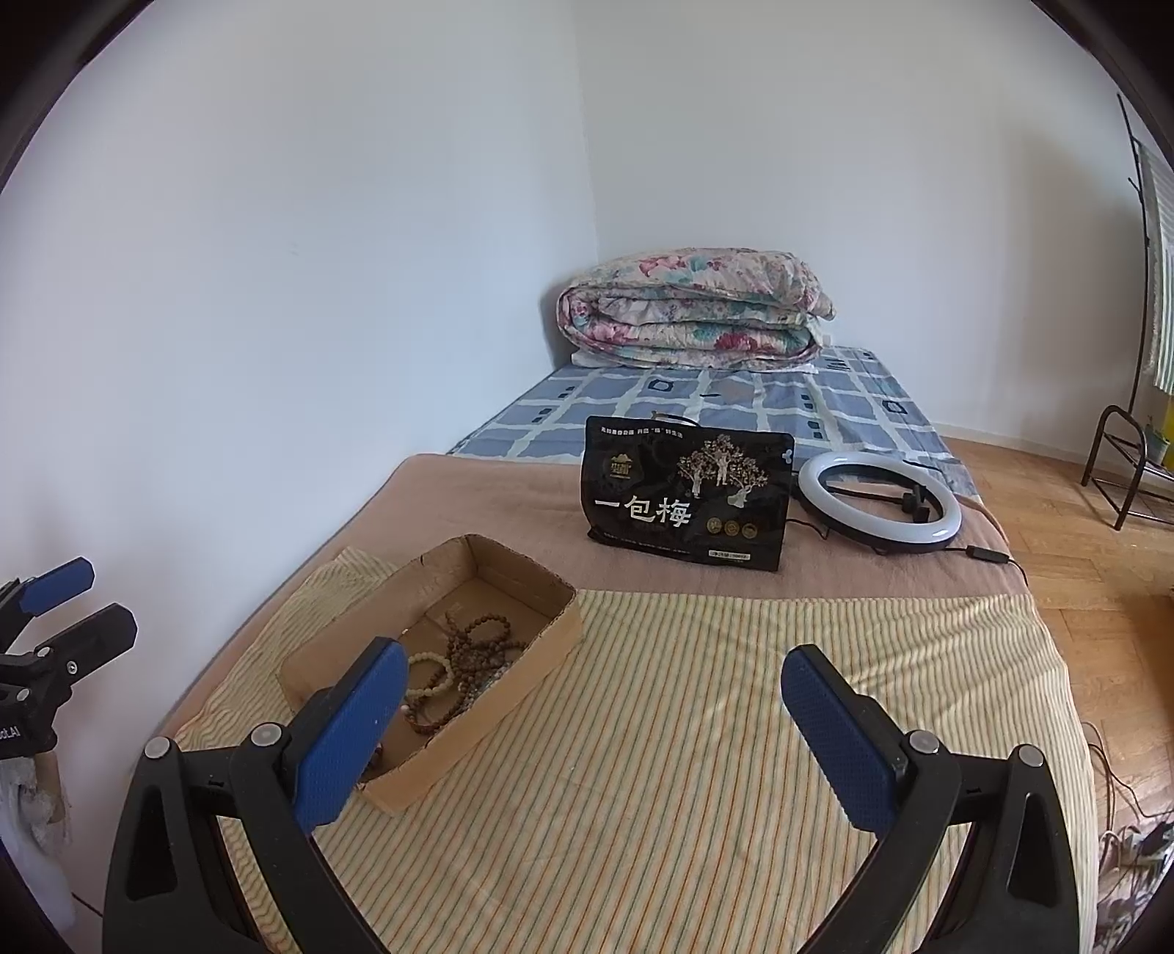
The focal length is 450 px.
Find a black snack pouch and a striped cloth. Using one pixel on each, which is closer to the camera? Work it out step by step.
Black snack pouch: pixel (686, 500), depth ≈ 48.9 cm
Striped cloth: pixel (698, 696), depth ≈ 35.3 cm
Compare the depths: 35.3 < 48.9
Closer: striped cloth
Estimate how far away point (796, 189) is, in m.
1.134
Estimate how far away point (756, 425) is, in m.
0.832
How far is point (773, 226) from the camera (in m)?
1.241
